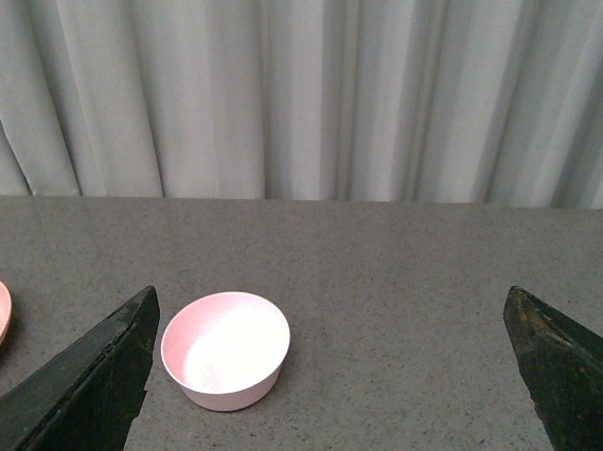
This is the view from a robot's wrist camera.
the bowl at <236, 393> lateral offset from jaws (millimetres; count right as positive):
-53
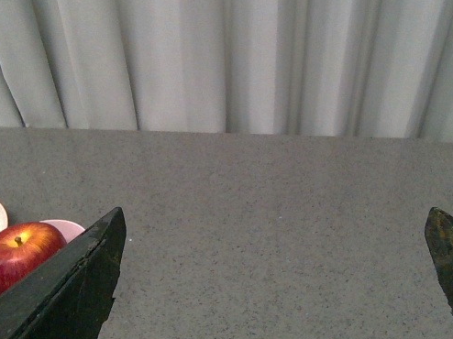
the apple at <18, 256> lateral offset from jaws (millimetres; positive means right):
-218
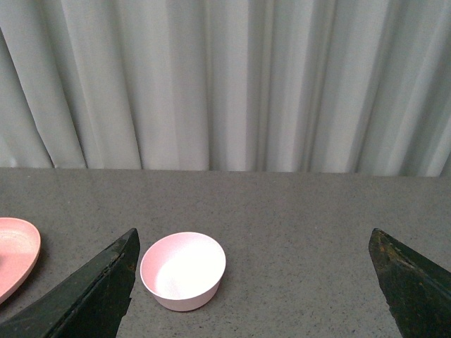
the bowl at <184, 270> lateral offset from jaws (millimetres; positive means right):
-74
